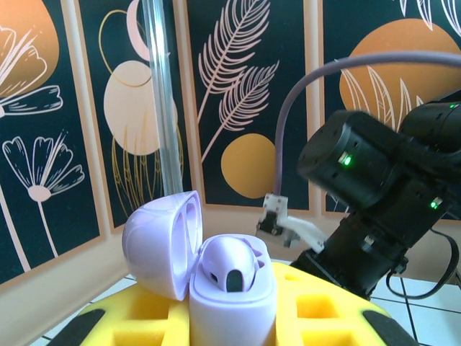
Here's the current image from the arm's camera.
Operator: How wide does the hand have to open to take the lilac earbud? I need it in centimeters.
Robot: 1.4 centimeters
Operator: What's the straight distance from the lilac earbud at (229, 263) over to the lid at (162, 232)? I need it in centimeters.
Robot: 1.7 centimeters
